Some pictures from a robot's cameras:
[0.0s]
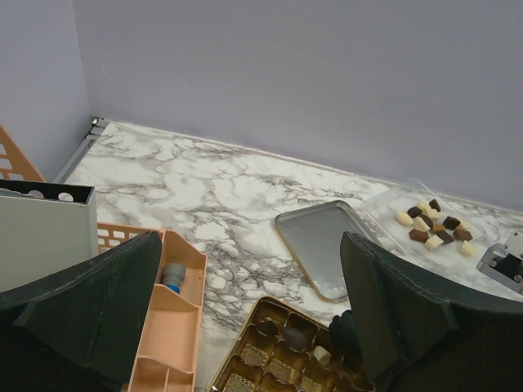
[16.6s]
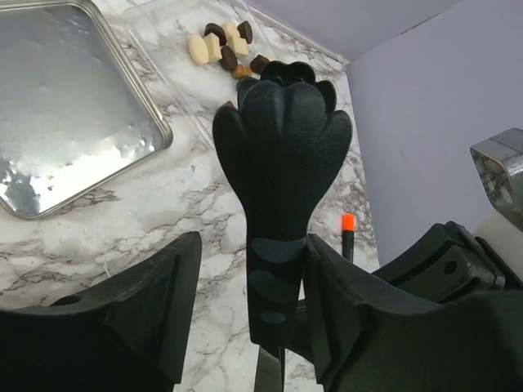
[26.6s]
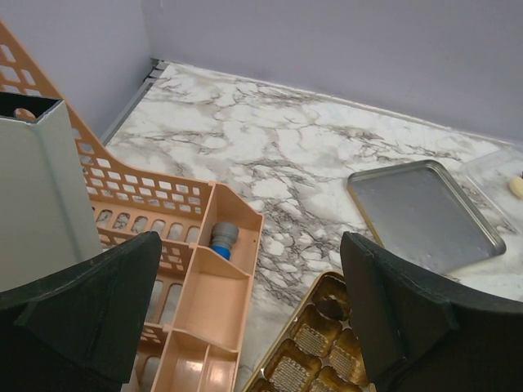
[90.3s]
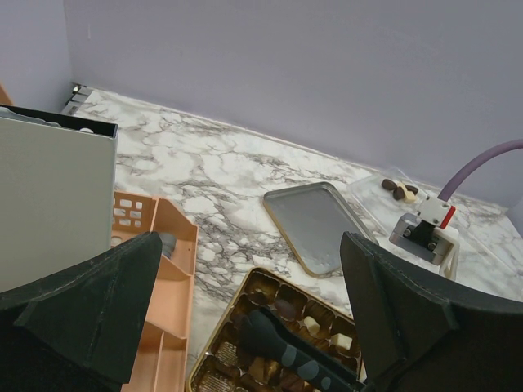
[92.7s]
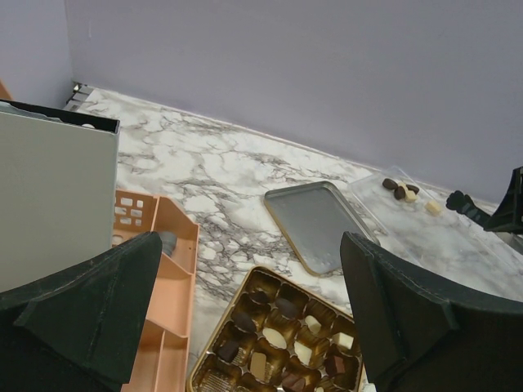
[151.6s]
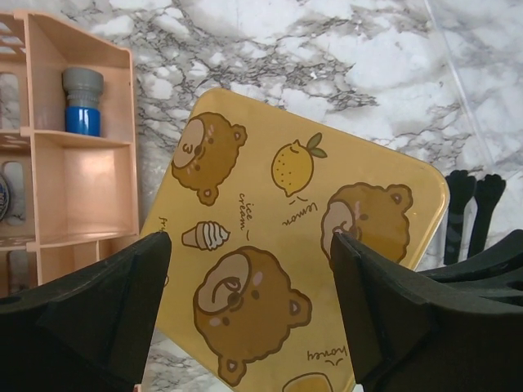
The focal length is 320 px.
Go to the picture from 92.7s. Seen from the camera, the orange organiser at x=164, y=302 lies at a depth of 394 millimetres.
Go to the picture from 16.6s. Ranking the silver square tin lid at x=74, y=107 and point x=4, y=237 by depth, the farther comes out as the silver square tin lid at x=74, y=107.
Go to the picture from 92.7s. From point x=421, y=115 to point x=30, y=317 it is 808 millimetres.
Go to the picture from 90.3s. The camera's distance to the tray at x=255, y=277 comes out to 441 millimetres.
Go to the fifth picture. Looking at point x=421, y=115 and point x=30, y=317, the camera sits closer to point x=30, y=317.
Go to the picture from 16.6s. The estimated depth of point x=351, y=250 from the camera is 614 millimetres.
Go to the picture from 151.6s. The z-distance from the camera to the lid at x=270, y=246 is 204 millimetres.
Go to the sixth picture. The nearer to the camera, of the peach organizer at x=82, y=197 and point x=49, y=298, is point x=49, y=298.
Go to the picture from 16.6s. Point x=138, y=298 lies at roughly 76 millimetres from the camera.
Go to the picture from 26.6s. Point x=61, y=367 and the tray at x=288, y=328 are 265 millimetres apart.
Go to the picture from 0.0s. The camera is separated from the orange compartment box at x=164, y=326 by 406 millimetres.
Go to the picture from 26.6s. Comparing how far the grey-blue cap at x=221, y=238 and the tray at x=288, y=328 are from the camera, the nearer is the tray.
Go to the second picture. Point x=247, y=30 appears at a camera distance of 502 millimetres.
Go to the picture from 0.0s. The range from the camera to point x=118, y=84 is 657 millimetres.
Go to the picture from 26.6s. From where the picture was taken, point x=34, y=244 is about 133 millimetres away.
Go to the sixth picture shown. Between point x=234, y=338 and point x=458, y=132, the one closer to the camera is point x=234, y=338.
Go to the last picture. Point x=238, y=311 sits 209 millimetres from the camera.
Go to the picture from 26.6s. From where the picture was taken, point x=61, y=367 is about 75 millimetres away.
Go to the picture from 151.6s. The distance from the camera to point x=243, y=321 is 207 millimetres.
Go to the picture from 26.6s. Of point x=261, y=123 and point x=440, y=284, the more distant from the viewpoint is point x=261, y=123.
